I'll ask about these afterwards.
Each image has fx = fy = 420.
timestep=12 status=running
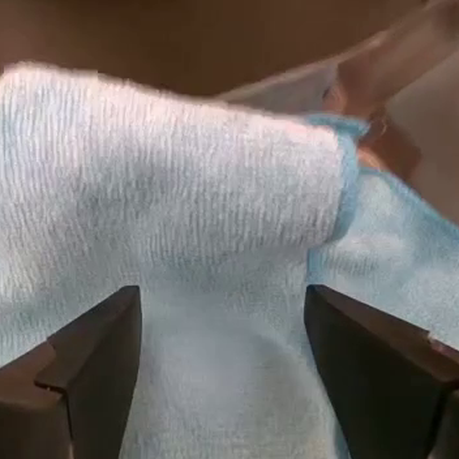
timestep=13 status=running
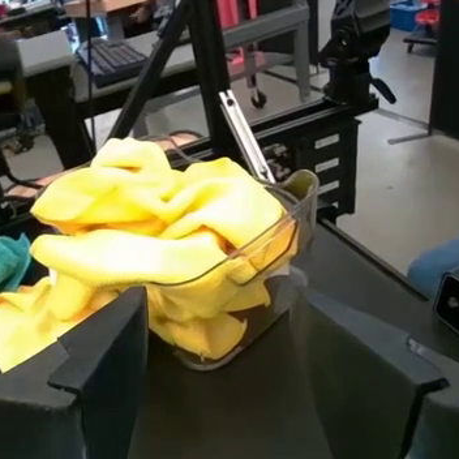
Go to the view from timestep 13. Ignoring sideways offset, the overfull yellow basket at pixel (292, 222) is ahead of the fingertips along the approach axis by 205 mm.
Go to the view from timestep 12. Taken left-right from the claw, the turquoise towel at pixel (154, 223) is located 17 mm to the left.
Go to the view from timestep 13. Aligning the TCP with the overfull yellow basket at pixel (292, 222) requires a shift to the right.
